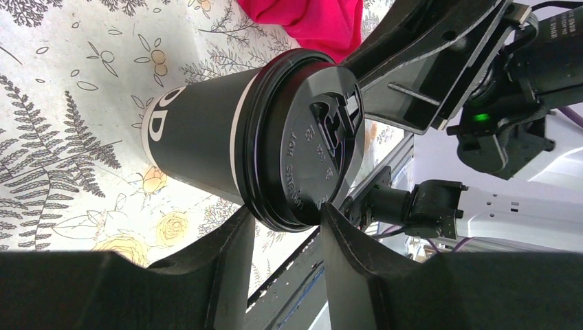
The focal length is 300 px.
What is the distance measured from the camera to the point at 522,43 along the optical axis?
21.6 cm

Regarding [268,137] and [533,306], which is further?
[268,137]

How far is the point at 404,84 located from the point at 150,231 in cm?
19.5

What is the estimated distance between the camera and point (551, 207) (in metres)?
0.384

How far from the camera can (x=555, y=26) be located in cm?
21.0

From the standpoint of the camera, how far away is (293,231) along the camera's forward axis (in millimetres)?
135

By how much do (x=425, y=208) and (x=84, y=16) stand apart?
0.452 metres

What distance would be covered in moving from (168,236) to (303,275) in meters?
0.216

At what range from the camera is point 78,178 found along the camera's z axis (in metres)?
0.162

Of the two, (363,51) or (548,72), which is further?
(548,72)

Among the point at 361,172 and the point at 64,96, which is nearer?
the point at 64,96

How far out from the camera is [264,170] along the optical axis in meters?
0.116

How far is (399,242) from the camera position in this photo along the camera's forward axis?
673 mm

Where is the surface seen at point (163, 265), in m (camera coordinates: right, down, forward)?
(-0.032, 0.024, 0.072)

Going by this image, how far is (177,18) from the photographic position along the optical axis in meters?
0.199

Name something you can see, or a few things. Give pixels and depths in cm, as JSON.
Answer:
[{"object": "coffee", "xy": [206, 137], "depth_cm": 13.3}]

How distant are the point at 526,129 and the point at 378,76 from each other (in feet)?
0.654

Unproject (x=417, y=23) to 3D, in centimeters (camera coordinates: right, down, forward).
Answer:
(8.1, -9.4, 19.1)
